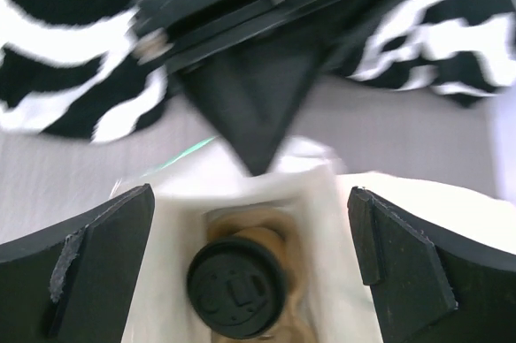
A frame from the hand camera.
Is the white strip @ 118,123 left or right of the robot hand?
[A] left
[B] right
[A]
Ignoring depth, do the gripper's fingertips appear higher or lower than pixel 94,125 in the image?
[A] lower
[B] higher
[A]
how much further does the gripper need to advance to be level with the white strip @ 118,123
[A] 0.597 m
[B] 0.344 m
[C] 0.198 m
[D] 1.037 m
[C]
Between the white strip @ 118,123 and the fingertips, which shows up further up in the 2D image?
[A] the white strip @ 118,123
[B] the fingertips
[A]
